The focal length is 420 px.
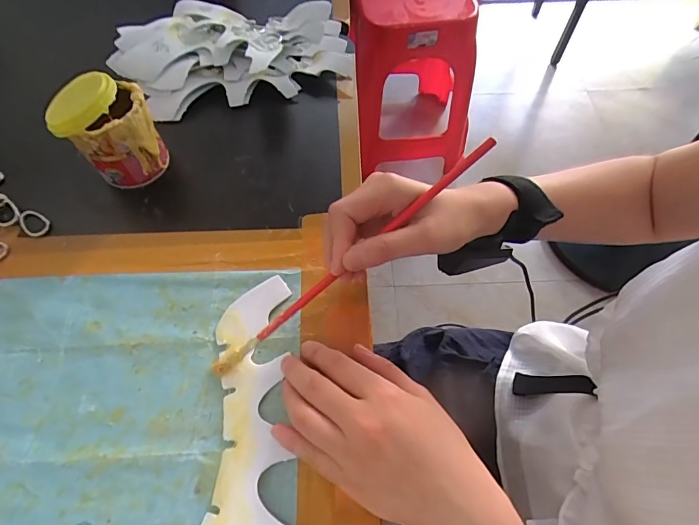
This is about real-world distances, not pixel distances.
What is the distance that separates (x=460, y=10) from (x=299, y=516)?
1143 mm

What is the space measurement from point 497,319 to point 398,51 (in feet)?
2.45

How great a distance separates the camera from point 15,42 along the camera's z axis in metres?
0.63

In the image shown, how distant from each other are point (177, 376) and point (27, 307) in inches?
5.65

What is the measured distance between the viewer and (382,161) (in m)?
1.24

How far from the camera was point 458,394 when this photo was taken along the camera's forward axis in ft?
1.56

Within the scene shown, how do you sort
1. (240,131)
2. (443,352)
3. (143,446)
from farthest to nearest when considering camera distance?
(443,352), (240,131), (143,446)

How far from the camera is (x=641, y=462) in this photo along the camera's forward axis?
0.25 m

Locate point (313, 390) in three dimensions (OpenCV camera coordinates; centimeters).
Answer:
(-2.3, 8.2, 26.7)

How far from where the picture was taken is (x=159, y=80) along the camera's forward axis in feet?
1.45

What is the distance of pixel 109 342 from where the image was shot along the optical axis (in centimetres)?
32.1

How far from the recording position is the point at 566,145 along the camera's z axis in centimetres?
148.5

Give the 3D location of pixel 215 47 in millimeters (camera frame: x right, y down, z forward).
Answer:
(-141, -227, 440)

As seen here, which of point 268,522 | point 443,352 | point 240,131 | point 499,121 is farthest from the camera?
point 499,121

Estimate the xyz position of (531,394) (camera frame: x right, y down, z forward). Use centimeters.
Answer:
(18.1, 13.1, 41.4)

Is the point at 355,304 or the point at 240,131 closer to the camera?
the point at 355,304

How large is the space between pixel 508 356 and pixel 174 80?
1.567ft

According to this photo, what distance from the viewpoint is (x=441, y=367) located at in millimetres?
498

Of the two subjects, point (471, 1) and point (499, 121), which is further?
point (499, 121)

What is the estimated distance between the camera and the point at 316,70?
46.3 centimetres

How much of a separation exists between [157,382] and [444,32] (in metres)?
1.06

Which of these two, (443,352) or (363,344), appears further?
(443,352)

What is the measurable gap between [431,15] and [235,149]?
843 mm
